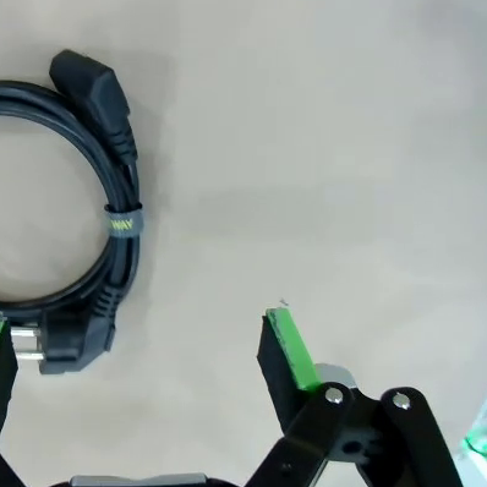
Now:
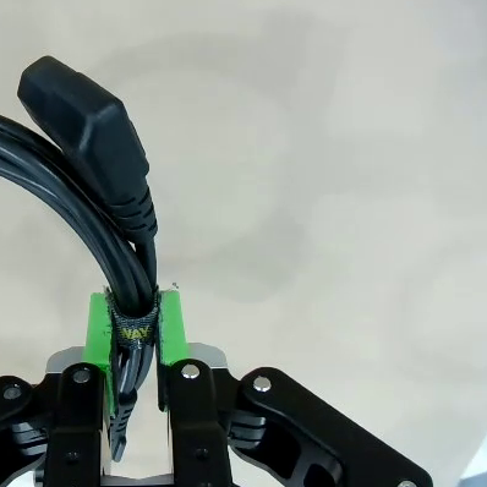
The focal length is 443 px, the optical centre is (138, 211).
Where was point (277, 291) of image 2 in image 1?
[215, 357]
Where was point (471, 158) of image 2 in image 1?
[439, 237]
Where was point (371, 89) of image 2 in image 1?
[341, 160]
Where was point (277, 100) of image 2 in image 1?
[236, 164]
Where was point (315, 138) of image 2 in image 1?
[272, 207]
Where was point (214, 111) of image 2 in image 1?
[166, 169]
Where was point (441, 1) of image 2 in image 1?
[431, 70]
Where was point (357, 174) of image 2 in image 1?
[314, 247]
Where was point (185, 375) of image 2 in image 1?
on the gripper
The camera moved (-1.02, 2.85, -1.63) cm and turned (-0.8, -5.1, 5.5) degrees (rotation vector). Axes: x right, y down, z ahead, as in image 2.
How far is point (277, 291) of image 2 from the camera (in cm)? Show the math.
In image 1: (215, 357)
Lens distortion: too large to triangulate
Depth by eye ≈ 27.1 cm
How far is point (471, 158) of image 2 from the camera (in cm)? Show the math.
In image 1: (439, 237)
Lens distortion: too large to triangulate
Depth by eye ≈ 22.8 cm
